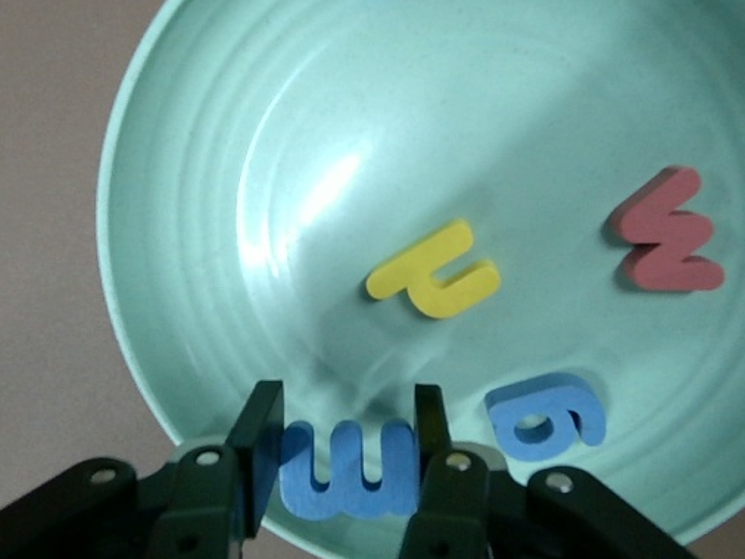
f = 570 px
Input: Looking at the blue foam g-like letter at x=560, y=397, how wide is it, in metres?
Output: about 0.033 metres
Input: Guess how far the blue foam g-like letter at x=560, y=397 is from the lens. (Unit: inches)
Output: about 6.7 inches
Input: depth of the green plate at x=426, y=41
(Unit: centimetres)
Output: about 15.8 centimetres
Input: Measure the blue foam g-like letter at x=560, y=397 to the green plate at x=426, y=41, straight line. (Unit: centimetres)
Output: about 11.1 centimetres
